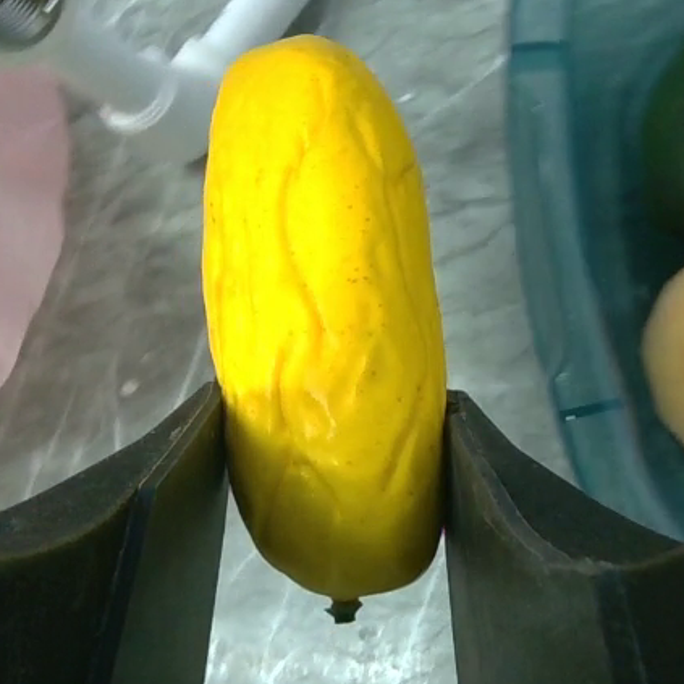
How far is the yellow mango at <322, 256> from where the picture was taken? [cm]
12.6 cm
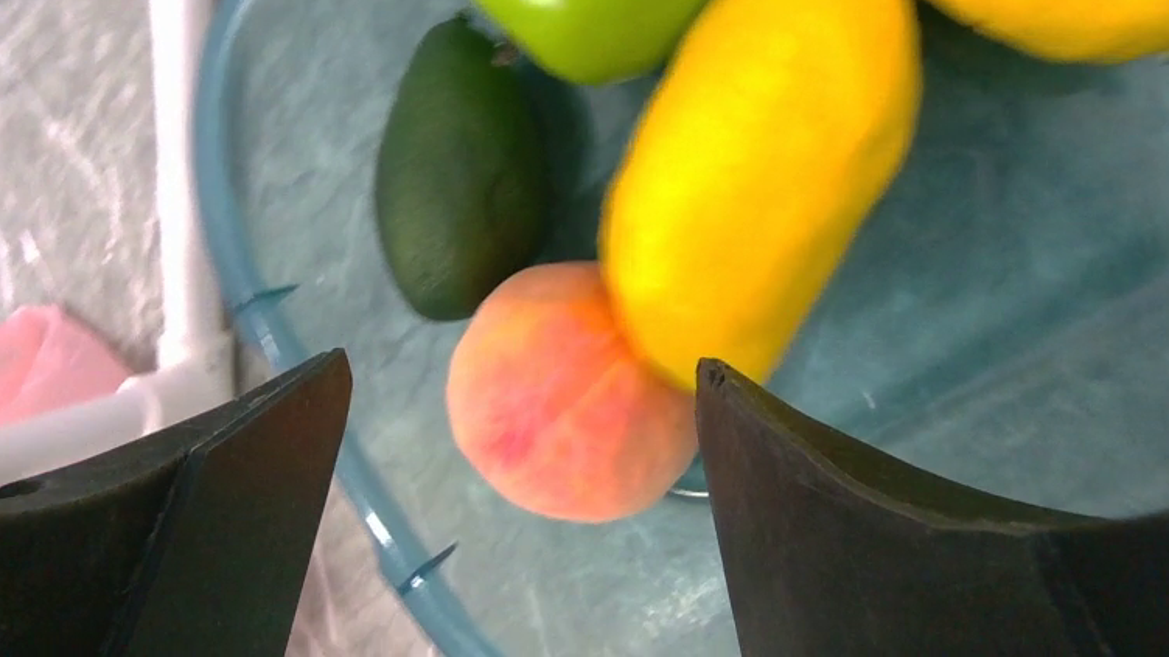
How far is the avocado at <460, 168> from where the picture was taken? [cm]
20.6 cm
